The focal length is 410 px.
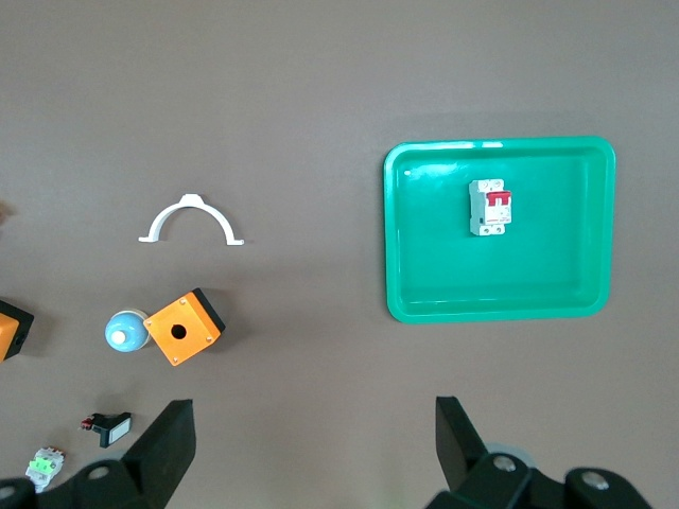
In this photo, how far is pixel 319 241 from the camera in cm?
61.9

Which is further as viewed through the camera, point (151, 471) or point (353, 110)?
point (353, 110)

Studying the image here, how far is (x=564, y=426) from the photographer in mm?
663

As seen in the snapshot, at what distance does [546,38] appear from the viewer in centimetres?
58.1

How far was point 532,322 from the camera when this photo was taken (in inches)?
25.15

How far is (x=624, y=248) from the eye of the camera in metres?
0.623

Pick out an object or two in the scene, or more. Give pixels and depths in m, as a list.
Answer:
- green tray (499, 145): 0.577 m

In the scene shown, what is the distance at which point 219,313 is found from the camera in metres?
0.633

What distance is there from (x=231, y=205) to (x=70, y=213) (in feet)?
0.798

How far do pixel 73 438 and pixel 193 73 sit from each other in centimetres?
60.6

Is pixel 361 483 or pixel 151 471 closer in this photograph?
pixel 151 471

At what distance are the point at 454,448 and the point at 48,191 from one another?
69.1 centimetres

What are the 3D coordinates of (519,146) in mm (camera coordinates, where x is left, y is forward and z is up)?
(-251, 578, 155)

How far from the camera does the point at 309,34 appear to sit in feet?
1.896

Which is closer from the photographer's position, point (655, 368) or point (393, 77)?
point (393, 77)

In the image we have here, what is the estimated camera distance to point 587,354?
647 mm

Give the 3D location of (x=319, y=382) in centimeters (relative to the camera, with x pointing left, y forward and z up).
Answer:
(3.5, 65.0, -20.0)

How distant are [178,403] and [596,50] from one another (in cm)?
70.3
